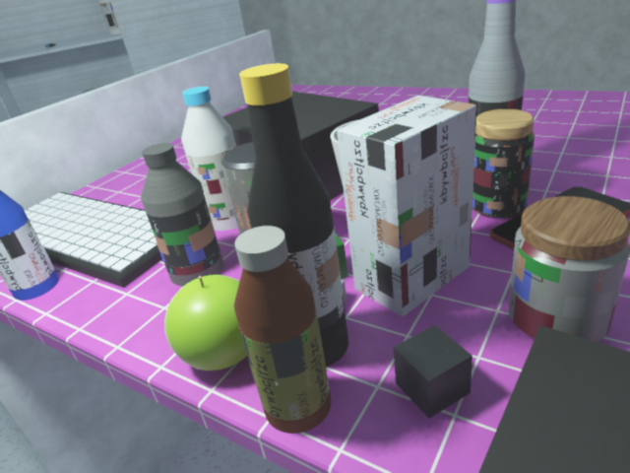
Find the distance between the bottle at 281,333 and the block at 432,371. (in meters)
0.110m
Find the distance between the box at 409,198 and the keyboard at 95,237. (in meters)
0.419m
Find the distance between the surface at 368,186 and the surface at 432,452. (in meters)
0.198m
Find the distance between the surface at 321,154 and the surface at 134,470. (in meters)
0.859m
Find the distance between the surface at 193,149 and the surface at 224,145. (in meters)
0.036m
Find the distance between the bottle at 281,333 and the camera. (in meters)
0.289m
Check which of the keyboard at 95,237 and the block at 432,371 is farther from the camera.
the keyboard
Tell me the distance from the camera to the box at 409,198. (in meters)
0.372m
